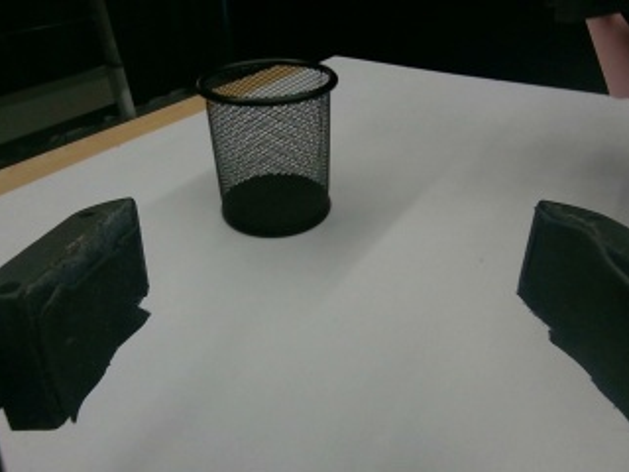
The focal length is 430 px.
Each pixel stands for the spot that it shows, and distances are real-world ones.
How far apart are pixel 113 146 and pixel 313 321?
1.162 ft

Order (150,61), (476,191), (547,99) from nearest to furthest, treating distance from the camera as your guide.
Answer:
(476,191), (547,99), (150,61)

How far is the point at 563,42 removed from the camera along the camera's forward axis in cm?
104.8

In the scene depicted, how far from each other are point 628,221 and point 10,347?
1.211ft

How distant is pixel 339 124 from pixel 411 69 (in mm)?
229

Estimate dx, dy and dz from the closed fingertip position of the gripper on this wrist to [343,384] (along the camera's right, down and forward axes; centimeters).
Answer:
(0.6, 6.9, 9.2)

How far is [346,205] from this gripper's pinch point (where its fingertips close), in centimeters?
22.5

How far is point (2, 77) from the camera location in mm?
1452

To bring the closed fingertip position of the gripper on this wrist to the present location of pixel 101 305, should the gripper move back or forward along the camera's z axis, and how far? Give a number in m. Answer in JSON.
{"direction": "back", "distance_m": 0.034}

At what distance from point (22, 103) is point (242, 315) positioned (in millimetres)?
1717

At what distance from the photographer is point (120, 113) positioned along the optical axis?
180.6cm

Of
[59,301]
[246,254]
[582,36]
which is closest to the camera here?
[59,301]

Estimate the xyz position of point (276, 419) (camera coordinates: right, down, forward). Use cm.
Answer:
(-1.7, 8.2, 19.0)

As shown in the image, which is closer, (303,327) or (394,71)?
(303,327)

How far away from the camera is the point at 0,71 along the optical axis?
4.737 ft

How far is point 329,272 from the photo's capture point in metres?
0.271

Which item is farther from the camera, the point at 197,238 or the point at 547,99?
the point at 547,99

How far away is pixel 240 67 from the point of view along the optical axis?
29.6 cm

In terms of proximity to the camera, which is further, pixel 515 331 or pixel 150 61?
pixel 150 61

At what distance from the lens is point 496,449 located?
0.178 m

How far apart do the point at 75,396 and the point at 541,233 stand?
0.303 ft

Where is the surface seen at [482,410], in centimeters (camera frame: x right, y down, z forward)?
(7.6, 7.8, 19.3)

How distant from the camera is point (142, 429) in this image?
0.613ft

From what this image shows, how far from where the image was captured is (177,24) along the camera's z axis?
7.773 ft

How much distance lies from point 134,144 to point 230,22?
1185 mm

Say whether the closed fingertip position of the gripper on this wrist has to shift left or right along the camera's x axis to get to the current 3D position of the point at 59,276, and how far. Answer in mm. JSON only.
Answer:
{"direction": "left", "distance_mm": 48}

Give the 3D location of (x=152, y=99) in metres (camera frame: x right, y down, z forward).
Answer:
(-0.934, -0.787, 2.428)
